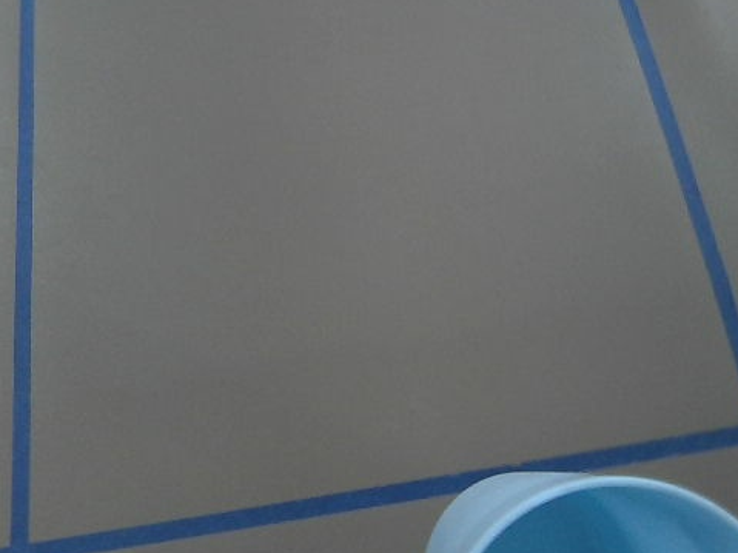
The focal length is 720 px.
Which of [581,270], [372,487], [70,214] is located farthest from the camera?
[70,214]

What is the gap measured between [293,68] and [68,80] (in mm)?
150

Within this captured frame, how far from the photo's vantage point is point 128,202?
0.445 meters

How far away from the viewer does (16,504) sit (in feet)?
1.294

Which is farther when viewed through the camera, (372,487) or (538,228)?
(538,228)

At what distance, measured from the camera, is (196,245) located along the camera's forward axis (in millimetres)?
433

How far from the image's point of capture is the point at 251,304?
42.0cm

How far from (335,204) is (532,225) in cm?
11.9

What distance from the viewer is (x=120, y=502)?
39.1cm

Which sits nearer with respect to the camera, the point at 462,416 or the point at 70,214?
the point at 462,416

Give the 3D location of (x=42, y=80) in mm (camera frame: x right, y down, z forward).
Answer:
(-217, -130, 477)

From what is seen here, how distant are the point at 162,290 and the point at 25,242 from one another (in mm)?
94

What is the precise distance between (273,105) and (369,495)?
0.246m

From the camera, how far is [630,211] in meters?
0.419

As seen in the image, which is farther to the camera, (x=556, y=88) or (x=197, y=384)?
(x=556, y=88)

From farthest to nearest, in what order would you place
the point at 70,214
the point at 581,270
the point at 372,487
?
the point at 70,214 > the point at 581,270 > the point at 372,487

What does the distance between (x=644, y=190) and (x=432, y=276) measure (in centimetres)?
13.7

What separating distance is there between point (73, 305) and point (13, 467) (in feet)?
0.309

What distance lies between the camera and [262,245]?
43.0cm

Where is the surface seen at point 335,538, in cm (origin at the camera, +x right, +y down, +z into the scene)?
(-1.8, 13.6, 37.7)

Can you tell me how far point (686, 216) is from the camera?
0.415 metres

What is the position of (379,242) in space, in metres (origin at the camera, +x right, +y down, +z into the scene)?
(0.006, -0.020, 0.425)

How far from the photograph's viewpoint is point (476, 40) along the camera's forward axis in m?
0.462
